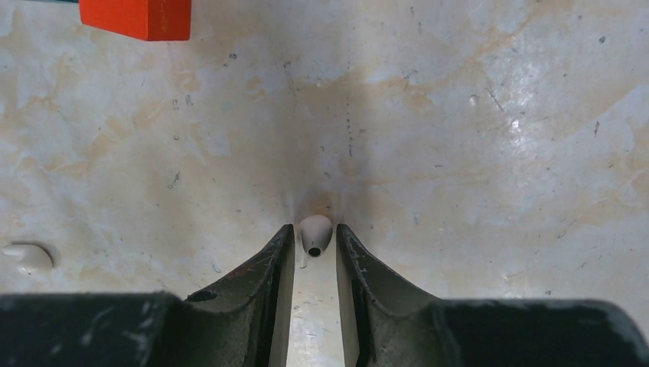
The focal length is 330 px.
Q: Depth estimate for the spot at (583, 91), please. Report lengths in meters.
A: 0.111
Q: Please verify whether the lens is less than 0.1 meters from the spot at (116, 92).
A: No.
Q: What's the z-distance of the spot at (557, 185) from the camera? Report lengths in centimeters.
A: 12.5
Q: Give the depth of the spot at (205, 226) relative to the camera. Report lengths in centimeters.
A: 16.6
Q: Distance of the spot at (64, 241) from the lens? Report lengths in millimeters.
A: 191
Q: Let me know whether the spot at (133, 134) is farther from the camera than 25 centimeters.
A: No.
